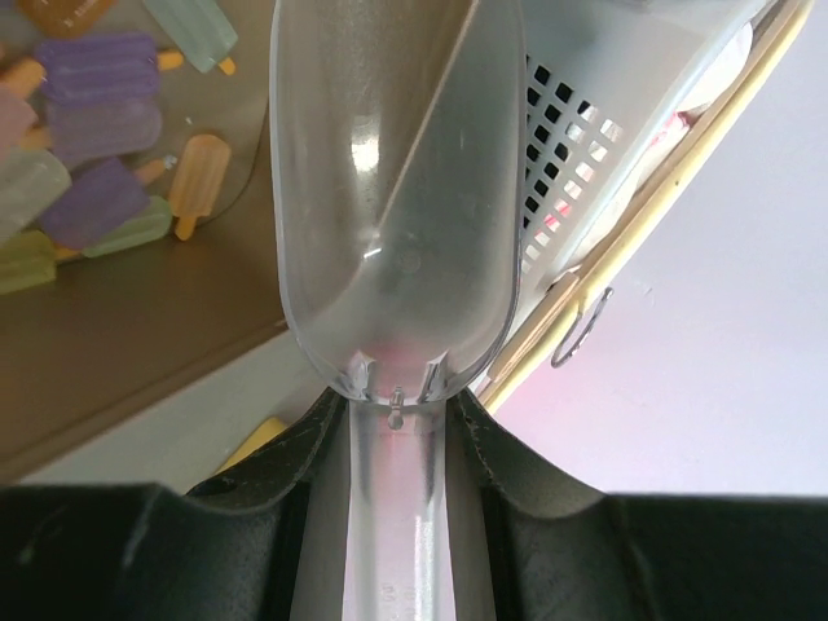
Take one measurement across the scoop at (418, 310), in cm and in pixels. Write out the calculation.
Physical span ≈ 5.8 cm
Opposite edges: (285, 310), (511, 310)
Span in pixels = 511 − 285 = 226 px
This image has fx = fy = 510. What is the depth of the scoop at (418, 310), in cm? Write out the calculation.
Depth = focal length × physical span ÷ span in pixels = 510 × 5.8 ÷ 226 = 13.1 cm
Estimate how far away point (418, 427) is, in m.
0.125
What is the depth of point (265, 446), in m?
0.091
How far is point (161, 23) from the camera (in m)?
0.122
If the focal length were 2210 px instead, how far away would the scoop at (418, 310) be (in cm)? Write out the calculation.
Depth = focal length × physical span ÷ span in pixels = 2210 × 5.8 ÷ 226 = 56.7 cm
